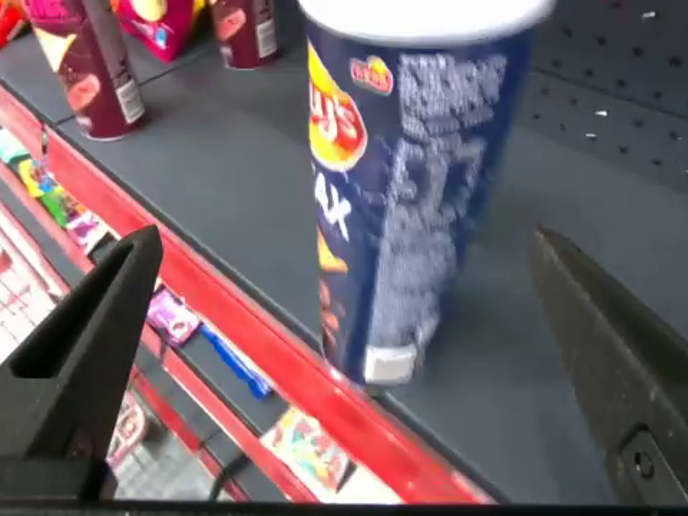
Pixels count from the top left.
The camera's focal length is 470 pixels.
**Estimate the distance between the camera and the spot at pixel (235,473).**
The spot at pixel (235,473) has a depth from the camera of 98.9cm.

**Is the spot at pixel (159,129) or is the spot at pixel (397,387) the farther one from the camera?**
In this photo, of the spot at pixel (159,129) and the spot at pixel (397,387), the more distant one is the spot at pixel (159,129).

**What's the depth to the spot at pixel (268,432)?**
The depth of the spot at pixel (268,432) is 64.1cm.

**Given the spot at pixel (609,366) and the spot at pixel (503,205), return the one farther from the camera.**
Of the spot at pixel (609,366) and the spot at pixel (503,205), the one sitting further away is the spot at pixel (503,205).

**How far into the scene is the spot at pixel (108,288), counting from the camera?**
From where the picture was taken, the spot at pixel (108,288) is about 9.5cm away.

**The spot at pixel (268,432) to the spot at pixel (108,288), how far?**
Taking depth into account, the spot at pixel (268,432) and the spot at pixel (108,288) are 59.6cm apart.

